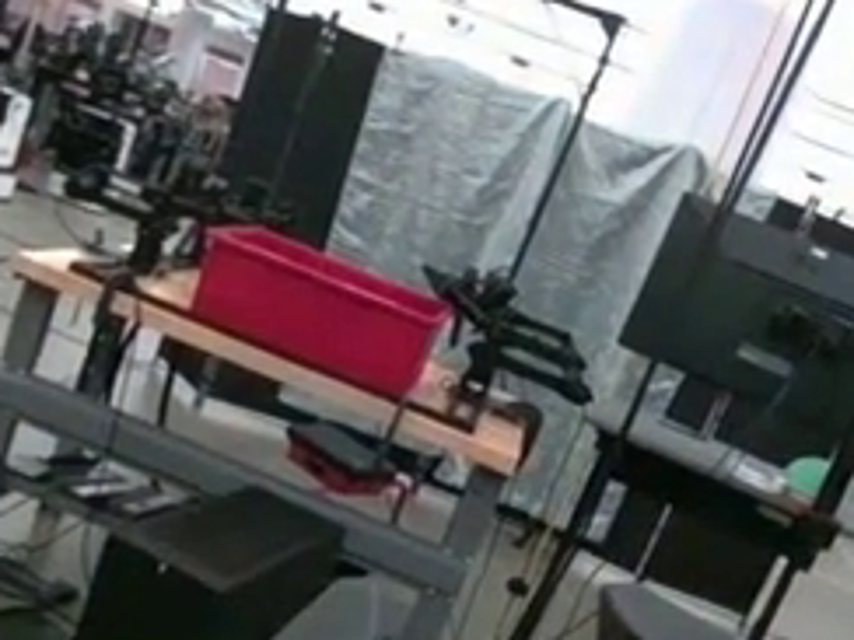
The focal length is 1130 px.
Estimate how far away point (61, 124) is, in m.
5.49
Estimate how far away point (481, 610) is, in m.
3.07
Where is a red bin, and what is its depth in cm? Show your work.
Pixel: (285, 299)
Edges: (206, 264), (429, 355)
Size in pixels = √((429 - 206)² + (355 - 264)²) = 241 px
Physical size ≈ 54.8 cm
Depth = focal length · physical size / size in pixels = 1130 · 54.8 / 241 = 256.9 cm
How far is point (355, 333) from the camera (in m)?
2.58
